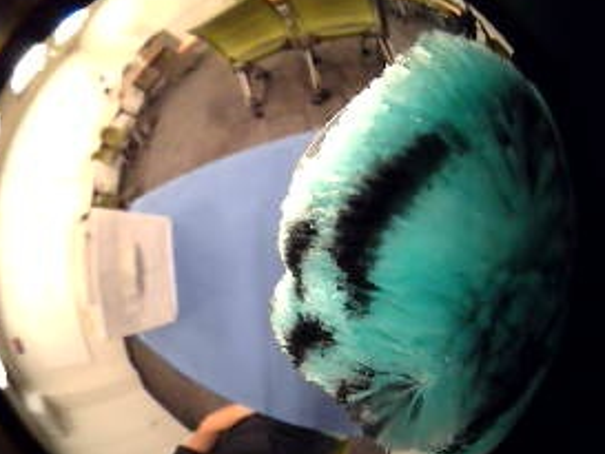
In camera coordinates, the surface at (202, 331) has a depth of 25.0 cm.
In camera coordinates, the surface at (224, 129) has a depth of 124.8 cm.
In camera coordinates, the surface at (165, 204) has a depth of 30.9 cm.
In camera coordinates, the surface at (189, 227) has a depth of 27.8 cm.
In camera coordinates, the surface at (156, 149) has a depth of 155.7 cm.
